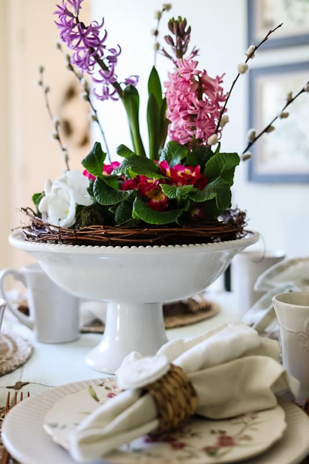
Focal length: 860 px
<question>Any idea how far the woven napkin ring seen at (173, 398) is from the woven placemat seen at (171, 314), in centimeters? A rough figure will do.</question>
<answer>55 cm</answer>
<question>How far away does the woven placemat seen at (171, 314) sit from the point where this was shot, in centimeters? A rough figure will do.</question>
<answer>134 cm</answer>
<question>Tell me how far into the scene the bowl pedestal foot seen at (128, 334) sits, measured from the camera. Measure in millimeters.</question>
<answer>1077 mm</answer>
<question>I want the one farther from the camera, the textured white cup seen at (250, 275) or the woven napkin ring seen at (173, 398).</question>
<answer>the textured white cup</answer>
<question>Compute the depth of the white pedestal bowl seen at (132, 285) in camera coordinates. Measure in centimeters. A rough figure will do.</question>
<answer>101 cm</answer>
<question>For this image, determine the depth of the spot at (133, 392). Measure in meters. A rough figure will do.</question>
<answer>0.79 m</answer>
